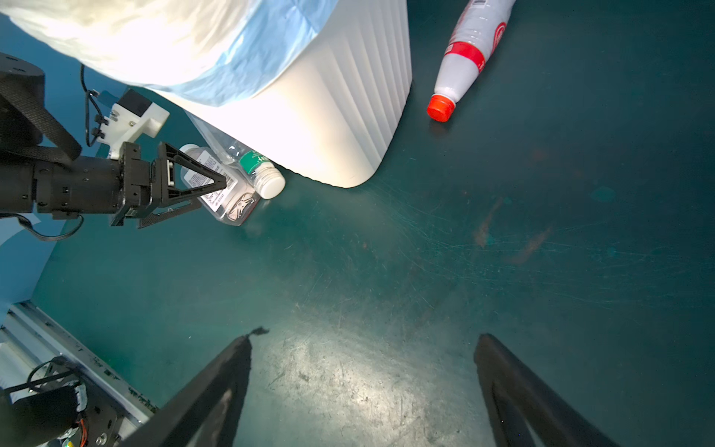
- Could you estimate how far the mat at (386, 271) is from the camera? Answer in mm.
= 301
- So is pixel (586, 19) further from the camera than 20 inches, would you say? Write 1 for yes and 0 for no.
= 0
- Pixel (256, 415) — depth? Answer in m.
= 0.309
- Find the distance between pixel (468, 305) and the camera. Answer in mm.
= 266
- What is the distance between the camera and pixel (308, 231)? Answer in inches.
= 13.6
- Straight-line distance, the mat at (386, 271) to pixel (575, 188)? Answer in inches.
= 8.5
